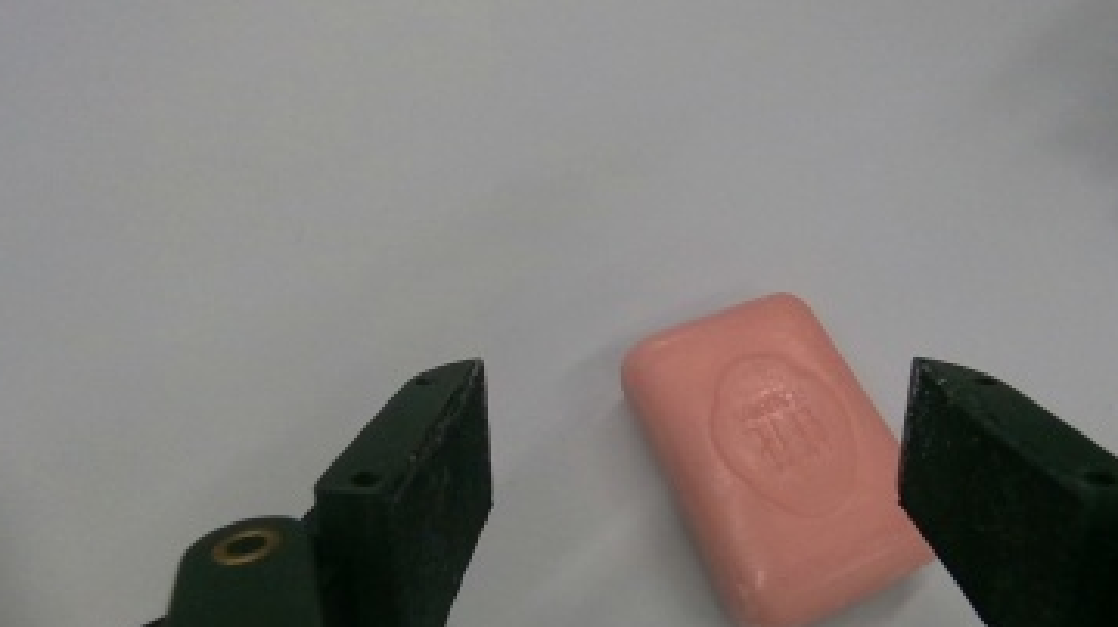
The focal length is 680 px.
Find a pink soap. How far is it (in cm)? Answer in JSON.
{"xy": [774, 460], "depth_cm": 15.6}
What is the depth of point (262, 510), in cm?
17.7
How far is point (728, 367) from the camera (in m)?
0.17
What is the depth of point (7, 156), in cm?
23.4
